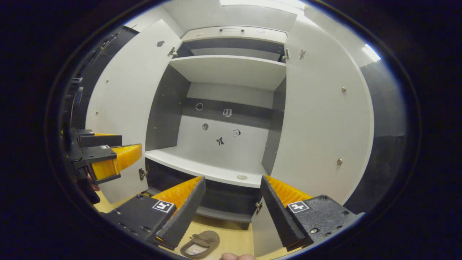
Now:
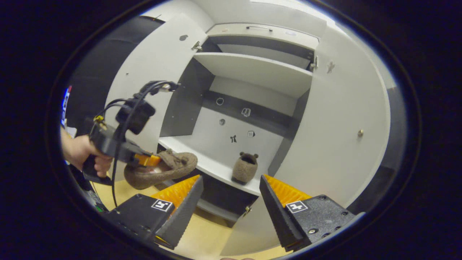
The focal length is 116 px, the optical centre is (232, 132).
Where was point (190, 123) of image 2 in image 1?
[173, 133]
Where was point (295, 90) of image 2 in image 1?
[271, 84]
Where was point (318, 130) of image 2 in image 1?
[305, 107]
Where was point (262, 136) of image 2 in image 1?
[247, 133]
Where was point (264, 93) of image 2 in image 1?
[241, 92]
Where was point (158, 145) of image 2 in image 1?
[146, 159]
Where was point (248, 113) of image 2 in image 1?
[229, 113]
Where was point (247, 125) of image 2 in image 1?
[230, 125]
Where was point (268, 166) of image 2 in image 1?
[261, 160]
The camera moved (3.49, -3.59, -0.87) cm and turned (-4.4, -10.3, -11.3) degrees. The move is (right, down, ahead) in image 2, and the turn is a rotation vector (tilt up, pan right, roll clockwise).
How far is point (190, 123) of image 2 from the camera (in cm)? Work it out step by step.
Match in image 1: (173, 133)
Lens distortion: too large to triangulate
Depth by eye ≈ 63.5 cm
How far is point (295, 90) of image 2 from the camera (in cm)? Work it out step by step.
Match in image 1: (271, 84)
Lens distortion: too large to triangulate
Depth by eye ≈ 41.6 cm
